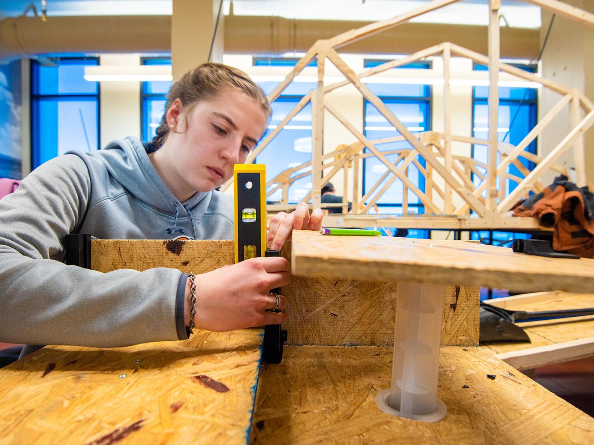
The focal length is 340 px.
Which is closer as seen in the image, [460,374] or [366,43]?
[460,374]

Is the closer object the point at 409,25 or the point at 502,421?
the point at 502,421

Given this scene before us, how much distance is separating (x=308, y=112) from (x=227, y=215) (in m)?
7.19

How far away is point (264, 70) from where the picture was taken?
5472 mm

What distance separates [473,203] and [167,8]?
6.61m

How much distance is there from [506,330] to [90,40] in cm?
630

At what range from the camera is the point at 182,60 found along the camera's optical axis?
13.5 feet

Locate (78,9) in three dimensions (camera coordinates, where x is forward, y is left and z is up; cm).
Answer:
(641, 413, 404)

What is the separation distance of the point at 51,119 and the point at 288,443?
972 cm

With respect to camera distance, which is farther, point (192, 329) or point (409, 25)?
point (409, 25)

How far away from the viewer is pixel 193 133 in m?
1.13

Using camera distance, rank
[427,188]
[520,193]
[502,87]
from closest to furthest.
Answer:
[520,193], [427,188], [502,87]

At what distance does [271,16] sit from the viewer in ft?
17.2

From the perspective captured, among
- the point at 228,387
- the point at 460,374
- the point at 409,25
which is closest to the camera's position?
the point at 228,387

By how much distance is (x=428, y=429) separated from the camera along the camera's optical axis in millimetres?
537

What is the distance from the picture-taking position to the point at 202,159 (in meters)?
1.14

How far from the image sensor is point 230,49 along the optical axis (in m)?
5.21

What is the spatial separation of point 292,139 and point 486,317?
23.1 ft

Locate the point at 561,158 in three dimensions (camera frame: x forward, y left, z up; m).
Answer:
(4.19, -3.18, 0.77)

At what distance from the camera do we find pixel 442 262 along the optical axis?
0.38m

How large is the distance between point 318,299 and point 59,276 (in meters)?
0.52

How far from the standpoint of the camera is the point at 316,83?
7458 millimetres

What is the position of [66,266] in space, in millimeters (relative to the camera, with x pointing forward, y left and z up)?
(620, 423, -81)
